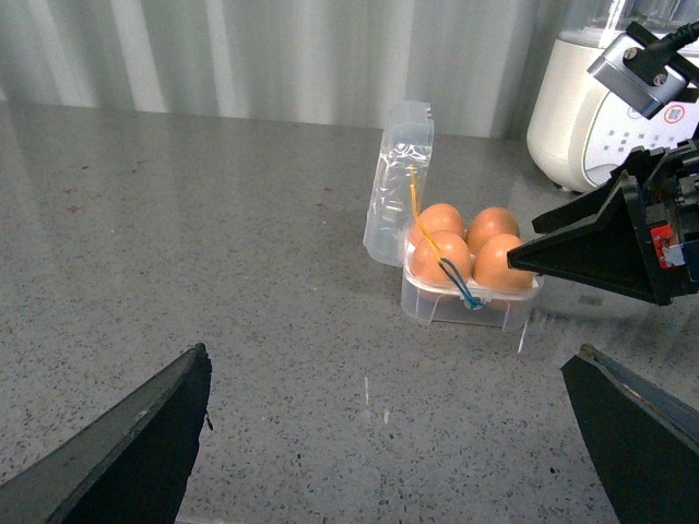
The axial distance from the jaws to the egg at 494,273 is 18 centimeters.
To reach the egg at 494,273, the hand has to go right.
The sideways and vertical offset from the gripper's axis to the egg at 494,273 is 9 centimeters right and 8 centimeters down.
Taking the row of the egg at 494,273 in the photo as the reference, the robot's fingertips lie below it.
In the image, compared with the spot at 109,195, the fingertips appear lower.
